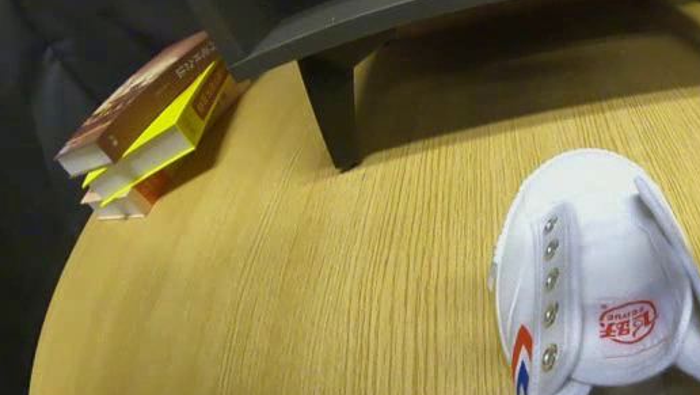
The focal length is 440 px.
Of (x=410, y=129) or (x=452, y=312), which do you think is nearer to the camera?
(x=452, y=312)

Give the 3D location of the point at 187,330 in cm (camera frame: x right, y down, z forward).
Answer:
(-12.9, 10.3, 30.6)

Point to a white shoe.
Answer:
[601,292]

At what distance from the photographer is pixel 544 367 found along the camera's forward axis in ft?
0.36

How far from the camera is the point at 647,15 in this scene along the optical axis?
1.112 feet

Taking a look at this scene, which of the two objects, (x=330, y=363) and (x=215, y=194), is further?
(x=215, y=194)

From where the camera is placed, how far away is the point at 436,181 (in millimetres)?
287

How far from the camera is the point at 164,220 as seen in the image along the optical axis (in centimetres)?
43.7

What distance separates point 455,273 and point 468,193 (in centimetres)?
6.4

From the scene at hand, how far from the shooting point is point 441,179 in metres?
0.28

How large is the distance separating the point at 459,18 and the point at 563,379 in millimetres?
475

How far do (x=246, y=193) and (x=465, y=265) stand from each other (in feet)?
0.74

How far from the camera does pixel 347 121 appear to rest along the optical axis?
0.33 m

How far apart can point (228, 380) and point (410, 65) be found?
34.7 cm

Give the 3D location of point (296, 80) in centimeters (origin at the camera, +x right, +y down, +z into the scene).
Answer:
(-7.3, -15.6, 52.0)

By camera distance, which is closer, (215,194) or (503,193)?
(503,193)

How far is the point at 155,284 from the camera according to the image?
368 millimetres

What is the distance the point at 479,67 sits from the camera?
0.37 meters
